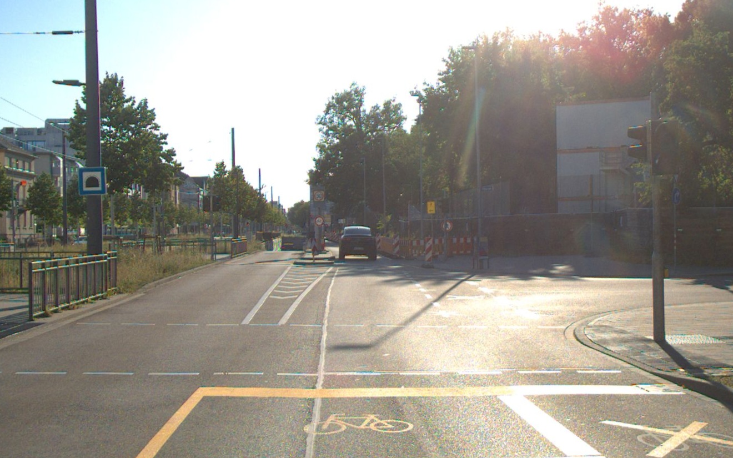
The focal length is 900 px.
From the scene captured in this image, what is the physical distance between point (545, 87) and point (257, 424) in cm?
6759

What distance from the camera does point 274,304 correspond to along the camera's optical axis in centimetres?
1886

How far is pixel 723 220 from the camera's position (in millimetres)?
34653

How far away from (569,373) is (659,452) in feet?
11.8

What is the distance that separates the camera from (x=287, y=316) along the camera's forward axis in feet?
54.2

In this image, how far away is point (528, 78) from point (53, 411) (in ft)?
217

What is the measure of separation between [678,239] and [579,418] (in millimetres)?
29915

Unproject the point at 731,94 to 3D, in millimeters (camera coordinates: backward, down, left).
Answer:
(-33365, -4844, -13730)

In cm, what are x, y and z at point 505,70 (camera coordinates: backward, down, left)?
(-7123, -1205, -1111)

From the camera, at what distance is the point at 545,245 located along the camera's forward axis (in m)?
48.1

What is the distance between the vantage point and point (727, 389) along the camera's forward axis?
8491 mm

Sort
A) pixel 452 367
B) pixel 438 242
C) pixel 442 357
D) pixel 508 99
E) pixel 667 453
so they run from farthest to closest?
pixel 508 99
pixel 438 242
pixel 442 357
pixel 452 367
pixel 667 453

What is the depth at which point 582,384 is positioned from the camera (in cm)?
924

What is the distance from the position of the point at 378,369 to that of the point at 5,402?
13.4 feet

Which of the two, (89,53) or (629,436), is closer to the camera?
(629,436)

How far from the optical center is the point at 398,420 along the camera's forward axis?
7503 mm

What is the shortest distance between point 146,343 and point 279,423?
5.56m

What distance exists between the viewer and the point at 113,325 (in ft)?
47.8

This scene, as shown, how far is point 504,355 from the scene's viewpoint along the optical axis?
1151cm

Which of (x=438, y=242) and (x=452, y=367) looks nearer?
(x=452, y=367)

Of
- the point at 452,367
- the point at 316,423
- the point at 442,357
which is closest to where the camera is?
the point at 316,423

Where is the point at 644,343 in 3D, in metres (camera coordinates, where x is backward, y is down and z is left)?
(-12.25, 1.51, -3.83)

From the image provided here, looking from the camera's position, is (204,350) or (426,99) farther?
(426,99)
